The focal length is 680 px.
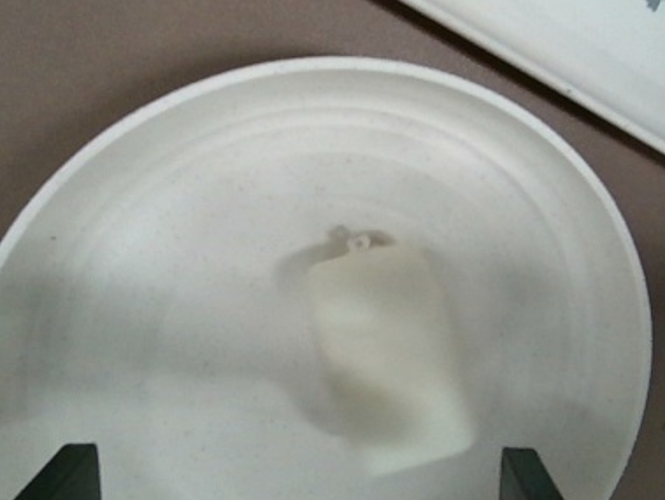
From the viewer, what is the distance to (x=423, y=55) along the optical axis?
0.193m

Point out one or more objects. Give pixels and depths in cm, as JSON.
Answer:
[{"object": "bun", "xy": [381, 360], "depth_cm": 20.5}, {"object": "round plate", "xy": [128, 330], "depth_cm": 19.1}]

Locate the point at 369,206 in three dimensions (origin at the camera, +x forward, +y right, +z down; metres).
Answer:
(0.193, 0.010, -0.013)

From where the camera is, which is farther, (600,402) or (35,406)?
(600,402)

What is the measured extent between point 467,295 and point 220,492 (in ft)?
0.325

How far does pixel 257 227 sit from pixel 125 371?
5.6 centimetres

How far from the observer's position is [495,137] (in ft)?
0.598

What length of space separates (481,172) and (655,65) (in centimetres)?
6.6

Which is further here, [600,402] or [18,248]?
[600,402]

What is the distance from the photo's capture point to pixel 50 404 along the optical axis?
0.188 meters

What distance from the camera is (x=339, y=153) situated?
0.600ft

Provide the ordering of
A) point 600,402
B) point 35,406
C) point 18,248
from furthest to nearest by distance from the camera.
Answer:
point 600,402 > point 35,406 > point 18,248

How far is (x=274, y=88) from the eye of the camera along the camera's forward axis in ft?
0.539

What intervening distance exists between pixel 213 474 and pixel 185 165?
10.0cm

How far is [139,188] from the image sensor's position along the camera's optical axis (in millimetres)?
173

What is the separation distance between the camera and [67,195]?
16.1cm

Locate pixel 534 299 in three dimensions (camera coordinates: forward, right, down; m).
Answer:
(0.204, 0.061, 0.015)

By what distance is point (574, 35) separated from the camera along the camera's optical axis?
19.4 centimetres
